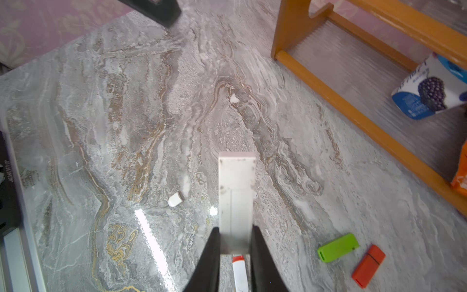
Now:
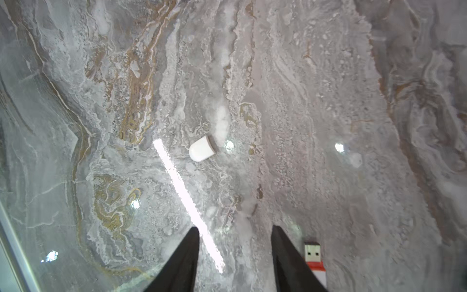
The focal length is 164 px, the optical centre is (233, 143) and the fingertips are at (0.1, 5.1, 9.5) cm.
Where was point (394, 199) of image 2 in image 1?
[275, 213]
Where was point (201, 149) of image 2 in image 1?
[174, 200]
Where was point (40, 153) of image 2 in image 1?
[74, 216]
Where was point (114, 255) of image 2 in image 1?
[116, 279]
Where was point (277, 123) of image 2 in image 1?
[214, 180]
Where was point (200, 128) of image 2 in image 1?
[174, 188]
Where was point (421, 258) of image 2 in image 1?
[294, 244]
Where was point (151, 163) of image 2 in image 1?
[145, 212]
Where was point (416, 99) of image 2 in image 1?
[276, 162]
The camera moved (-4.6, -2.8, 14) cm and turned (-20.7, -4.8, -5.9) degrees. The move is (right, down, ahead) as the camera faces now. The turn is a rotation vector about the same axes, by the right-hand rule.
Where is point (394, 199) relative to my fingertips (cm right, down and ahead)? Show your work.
Same point in image 1: (275, 213)
Lens distortion: small
With the camera's turn undone = (275, 213) rotated by (20.7, 4.8, 5.9) degrees = (282, 155)
Shift in x = 282 − 394 = -112 px
Pixels from centre = 282 − 233 = 49 px
Depth = (focal length × move right − pixels from centre × move ahead) / shift = (164 × (-4.6) − 49 × 14) / (-112) = (-754.4 − 686) / (-112) = -1440.4 / (-112) = 12.9 cm
Right of the camera ≈ 12.7 cm
Down from the camera ≈ 4.1 cm
Offset = (right, down, depth) − fingertips = (12.7, 4.1, 12.9) − (0.1, 5.1, 9.5) = (12.6, -1.0, 3.4) cm
If I closed now, would that point be between the fingertips? no
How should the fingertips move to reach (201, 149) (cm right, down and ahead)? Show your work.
Same point in image 1: (174, 200)
Lens distortion: small, but non-square pixels can throw off triangulation
Estimated depth ≈ 13.8 cm
Right of the camera = (x − centre x) × depth / focal length = (201 − 233) × 13.8 / 164 = -2.7 cm
Down from the camera = (y − centre y) × depth / focal length = (149 − 143) × 13.8 / 164 = 0.5 cm
Offset = (right, down, depth) − fingertips = (-2.7, 0.5, 13.8) − (0.1, 5.1, 9.5) = (-2.8, -4.6, 4.3) cm
If I closed now, would that point be between the fingertips? no
